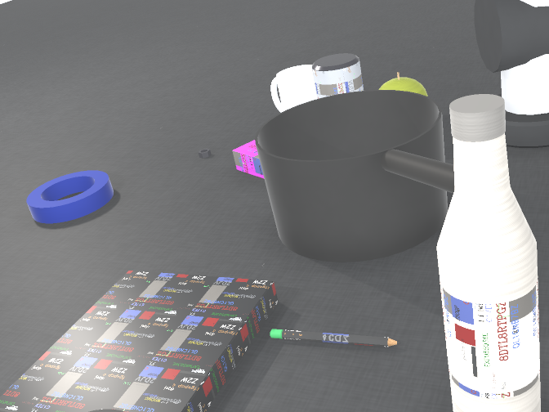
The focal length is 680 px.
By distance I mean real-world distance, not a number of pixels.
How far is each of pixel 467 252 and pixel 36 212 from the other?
2.252ft

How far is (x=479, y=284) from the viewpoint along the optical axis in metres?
0.40

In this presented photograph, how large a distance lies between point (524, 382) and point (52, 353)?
15.71 inches

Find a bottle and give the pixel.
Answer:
[488, 270]

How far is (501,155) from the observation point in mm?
377

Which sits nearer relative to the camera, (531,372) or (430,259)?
(531,372)

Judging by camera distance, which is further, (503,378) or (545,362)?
(545,362)

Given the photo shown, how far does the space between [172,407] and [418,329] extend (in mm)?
213

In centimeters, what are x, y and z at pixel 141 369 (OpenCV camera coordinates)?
(-10.9, 13.5, 56.2)

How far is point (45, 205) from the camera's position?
0.92 metres

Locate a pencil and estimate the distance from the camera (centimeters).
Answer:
(332, 338), 57.7 centimeters

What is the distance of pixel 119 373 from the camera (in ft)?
1.85

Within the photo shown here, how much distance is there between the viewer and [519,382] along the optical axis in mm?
429

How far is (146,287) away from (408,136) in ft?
1.14

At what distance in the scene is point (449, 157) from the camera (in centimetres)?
86.6

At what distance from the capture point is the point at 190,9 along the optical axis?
2.29 m

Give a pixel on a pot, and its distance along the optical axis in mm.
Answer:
(361, 187), 647 mm

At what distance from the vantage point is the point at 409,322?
585 mm

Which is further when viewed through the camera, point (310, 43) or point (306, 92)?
point (310, 43)

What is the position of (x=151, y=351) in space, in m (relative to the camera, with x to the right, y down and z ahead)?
(-0.105, 0.124, 0.581)
